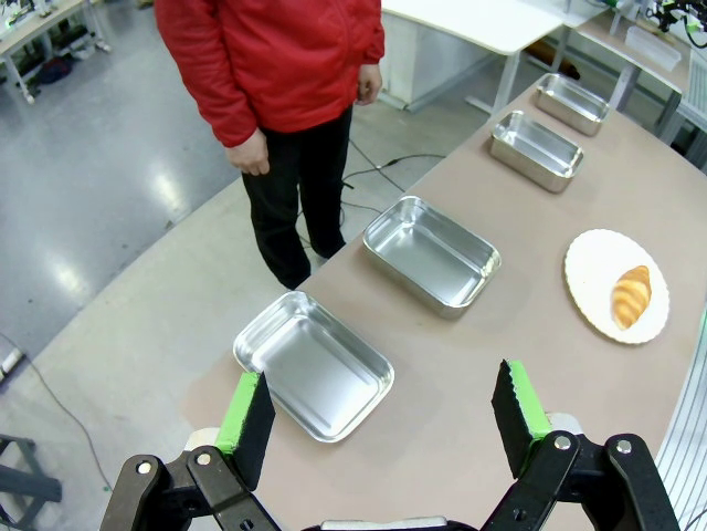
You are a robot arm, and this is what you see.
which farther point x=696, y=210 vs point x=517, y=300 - point x=696, y=210
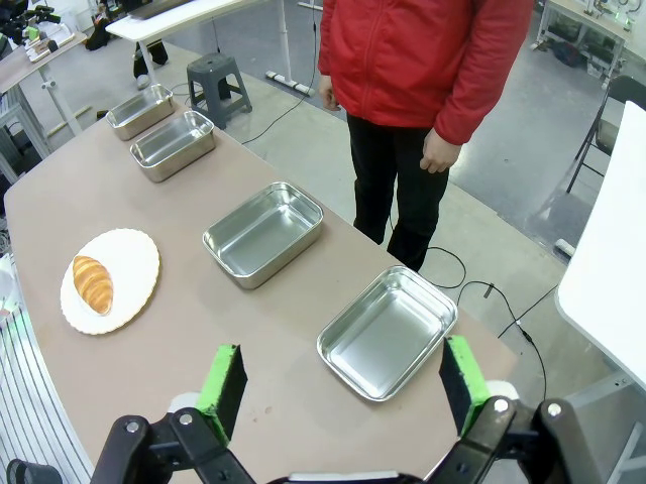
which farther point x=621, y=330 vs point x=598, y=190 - point x=598, y=190
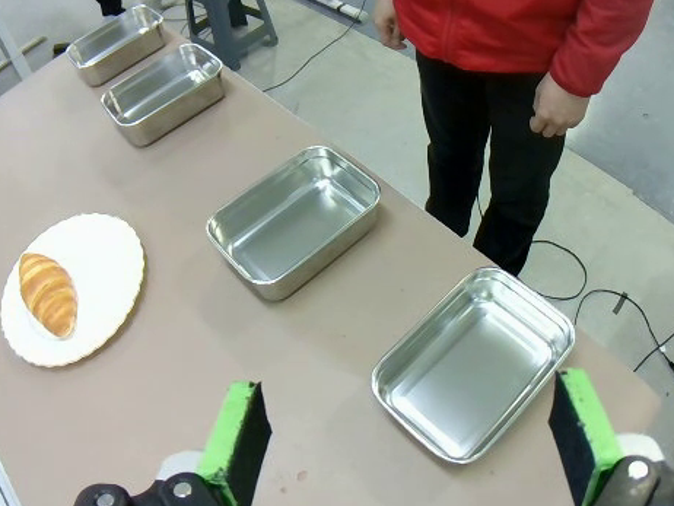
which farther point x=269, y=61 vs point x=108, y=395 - point x=269, y=61
